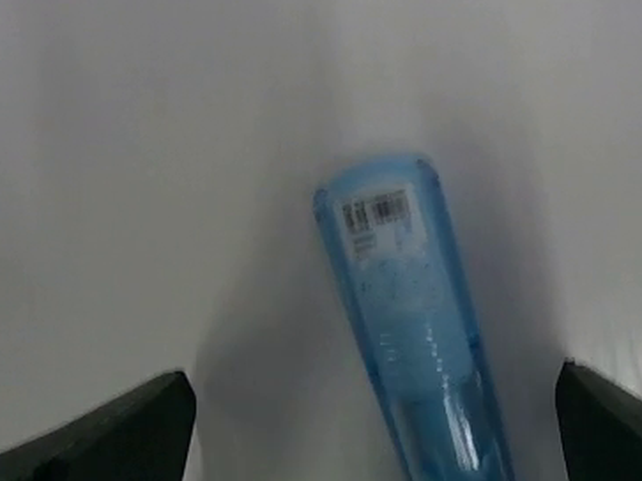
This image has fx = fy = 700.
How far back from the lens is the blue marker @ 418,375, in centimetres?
I'd say 13.8 cm.
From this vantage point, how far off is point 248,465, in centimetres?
15.5 cm or so.
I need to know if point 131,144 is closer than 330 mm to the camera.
yes
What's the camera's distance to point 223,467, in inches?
The camera is 6.2 in from point 223,467.
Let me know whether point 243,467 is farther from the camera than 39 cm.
no
